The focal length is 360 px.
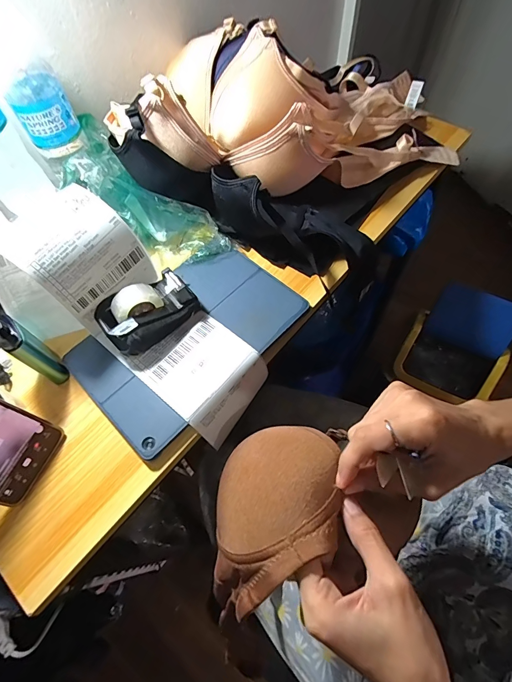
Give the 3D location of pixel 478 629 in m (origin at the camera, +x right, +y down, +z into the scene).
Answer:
(0.199, 0.258, 0.319)

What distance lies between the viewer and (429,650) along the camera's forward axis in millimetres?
195

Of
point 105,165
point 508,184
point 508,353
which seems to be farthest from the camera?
point 508,184

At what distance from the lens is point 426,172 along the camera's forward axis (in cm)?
50.5

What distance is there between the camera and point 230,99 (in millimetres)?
461

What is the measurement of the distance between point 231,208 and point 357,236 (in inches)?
6.50

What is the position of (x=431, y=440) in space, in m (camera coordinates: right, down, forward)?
(0.109, 0.062, 0.223)

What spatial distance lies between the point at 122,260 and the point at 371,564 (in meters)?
0.339

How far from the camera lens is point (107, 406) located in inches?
14.36

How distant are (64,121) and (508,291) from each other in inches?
56.22

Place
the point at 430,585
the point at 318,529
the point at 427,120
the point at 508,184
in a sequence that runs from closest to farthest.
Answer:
the point at 318,529 < the point at 430,585 < the point at 427,120 < the point at 508,184

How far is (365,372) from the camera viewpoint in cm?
116.5

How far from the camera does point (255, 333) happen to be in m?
0.393

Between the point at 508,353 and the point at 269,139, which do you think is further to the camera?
the point at 508,353

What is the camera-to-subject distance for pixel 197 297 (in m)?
0.420

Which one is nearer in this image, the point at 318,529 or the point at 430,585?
the point at 318,529

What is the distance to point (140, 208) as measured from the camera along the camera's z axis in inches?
17.05

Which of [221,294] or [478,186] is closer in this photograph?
[221,294]

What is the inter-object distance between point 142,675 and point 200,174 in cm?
101.2

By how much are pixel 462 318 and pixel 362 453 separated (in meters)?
0.577

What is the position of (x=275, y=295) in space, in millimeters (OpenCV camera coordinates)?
(23, -53, 419)

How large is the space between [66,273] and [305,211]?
0.291 m

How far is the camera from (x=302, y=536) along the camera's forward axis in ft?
0.738
